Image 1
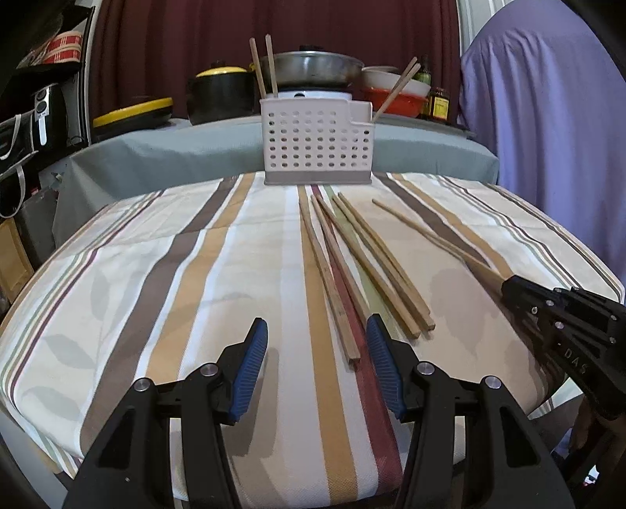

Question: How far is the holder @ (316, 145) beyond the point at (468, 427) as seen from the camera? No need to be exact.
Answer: About 289mm.

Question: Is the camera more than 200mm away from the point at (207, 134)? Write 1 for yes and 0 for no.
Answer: 1

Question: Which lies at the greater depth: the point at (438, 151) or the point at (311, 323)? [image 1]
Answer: Farther: the point at (438, 151)

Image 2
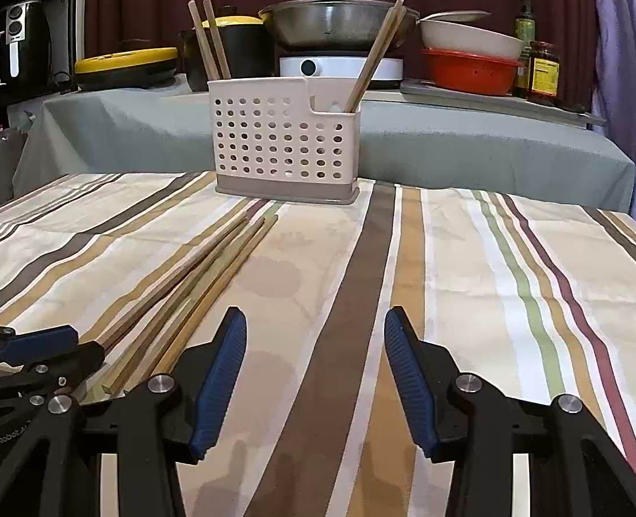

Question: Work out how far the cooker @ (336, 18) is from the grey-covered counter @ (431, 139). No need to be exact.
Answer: It comes to 264mm.

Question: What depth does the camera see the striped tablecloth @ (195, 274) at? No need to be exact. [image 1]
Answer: The depth is 183mm.

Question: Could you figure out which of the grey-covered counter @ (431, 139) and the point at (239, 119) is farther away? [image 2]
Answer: The grey-covered counter @ (431, 139), it's more distant.

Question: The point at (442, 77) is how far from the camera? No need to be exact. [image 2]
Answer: Approximately 587mm.

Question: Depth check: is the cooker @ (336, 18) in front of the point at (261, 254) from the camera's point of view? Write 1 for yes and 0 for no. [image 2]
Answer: 0

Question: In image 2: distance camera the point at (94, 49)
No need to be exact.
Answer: Somewhere near 964mm.

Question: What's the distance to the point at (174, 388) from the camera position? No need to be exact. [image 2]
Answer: Around 76mm.

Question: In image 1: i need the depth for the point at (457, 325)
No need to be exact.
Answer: Depth: 142mm.

